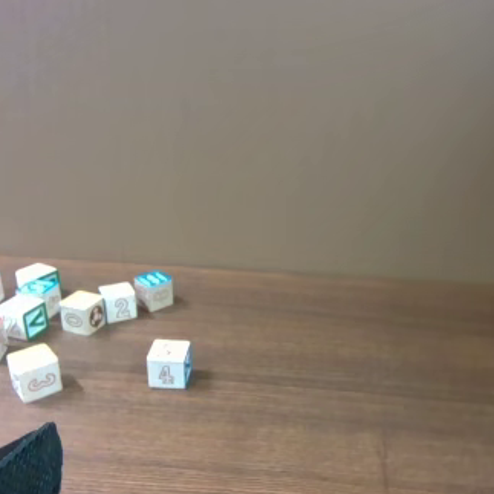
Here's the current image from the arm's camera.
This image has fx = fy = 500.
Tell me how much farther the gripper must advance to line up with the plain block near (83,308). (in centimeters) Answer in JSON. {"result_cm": 33.8}
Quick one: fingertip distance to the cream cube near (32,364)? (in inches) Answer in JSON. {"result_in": 13.9}
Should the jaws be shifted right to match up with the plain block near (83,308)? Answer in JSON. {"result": false}
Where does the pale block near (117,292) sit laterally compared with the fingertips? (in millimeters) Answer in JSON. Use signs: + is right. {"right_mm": -187}
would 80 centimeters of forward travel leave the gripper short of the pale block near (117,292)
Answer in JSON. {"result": false}
